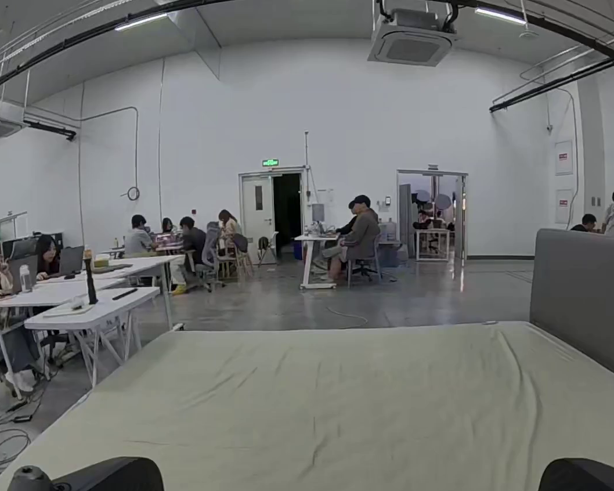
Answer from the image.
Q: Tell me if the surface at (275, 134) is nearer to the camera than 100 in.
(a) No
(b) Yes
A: a
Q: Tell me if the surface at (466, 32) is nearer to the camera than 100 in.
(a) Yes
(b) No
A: b
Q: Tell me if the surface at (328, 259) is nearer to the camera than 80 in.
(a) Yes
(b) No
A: b
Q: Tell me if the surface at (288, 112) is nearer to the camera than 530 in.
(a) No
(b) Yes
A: b
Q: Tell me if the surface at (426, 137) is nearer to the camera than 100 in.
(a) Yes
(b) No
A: b
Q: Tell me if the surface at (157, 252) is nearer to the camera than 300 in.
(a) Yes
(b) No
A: a
